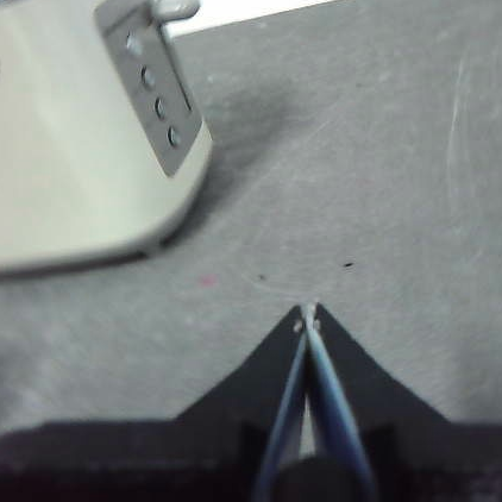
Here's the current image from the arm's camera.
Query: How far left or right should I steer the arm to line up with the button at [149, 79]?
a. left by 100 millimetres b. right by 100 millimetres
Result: a
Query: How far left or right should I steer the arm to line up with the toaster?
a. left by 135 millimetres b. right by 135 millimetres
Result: a
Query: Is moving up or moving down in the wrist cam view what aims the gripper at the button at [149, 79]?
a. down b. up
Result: b
